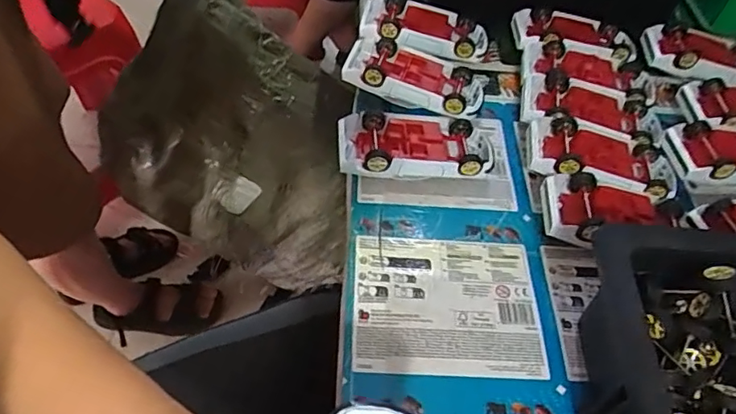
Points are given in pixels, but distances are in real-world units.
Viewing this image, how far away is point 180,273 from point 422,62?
83.8 cm

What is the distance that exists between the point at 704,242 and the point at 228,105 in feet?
2.19

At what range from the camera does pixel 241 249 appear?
107.5 centimetres

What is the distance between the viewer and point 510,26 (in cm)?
61.5

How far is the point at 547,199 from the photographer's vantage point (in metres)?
0.43

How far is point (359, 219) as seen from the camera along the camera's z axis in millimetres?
433

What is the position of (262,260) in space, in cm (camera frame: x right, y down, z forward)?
(-20.5, 10.4, 105.5)

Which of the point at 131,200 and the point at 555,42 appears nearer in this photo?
the point at 555,42

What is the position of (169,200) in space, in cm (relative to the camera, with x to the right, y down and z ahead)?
(-38.0, -1.2, 103.6)

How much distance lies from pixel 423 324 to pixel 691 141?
0.31 metres

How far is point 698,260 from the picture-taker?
12.82 inches

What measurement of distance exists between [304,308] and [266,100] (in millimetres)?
375

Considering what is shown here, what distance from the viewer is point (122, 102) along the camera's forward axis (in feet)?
2.70

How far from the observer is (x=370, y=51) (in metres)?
0.53

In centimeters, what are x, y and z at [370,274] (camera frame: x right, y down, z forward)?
(0.2, 5.0, 40.5)

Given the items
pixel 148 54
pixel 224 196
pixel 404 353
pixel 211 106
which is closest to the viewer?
pixel 404 353

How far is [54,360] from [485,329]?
26.7 cm

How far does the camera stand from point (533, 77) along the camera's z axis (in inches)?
20.56

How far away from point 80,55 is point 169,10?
40.2 cm

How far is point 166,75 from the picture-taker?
2.499ft

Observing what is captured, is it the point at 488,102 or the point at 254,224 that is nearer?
the point at 488,102

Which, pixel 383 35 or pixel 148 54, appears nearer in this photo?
pixel 383 35

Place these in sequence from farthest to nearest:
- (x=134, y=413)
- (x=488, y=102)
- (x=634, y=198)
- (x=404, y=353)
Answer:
1. (x=488, y=102)
2. (x=634, y=198)
3. (x=404, y=353)
4. (x=134, y=413)
